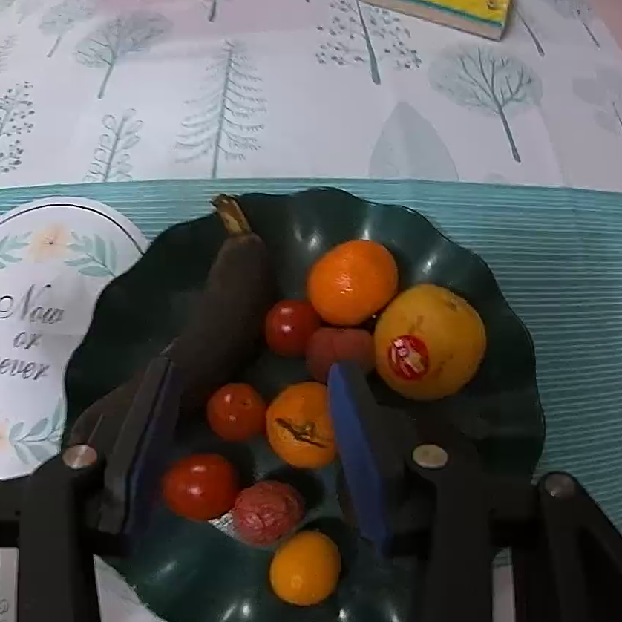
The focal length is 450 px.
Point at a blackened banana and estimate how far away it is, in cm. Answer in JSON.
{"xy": [229, 306], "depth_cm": 21.3}
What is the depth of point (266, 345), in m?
0.222
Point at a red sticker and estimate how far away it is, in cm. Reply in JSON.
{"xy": [408, 357], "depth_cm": 17.4}
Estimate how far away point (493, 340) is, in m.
0.195
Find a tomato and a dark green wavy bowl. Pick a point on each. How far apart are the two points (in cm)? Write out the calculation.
Tomato: pixel (237, 410), depth ≈ 19.2 cm
Dark green wavy bowl: pixel (496, 410), depth ≈ 18.2 cm
Gap in the image plane ≈ 12.2 cm
Depth gap = 19.2 - 18.2 = 1.0 cm
Distance = sqrt(gap in the image plane^2 + depth gap^2) = sqrt(12.2^2 + 1.0^2) = 12.2 cm
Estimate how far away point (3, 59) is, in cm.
40.8
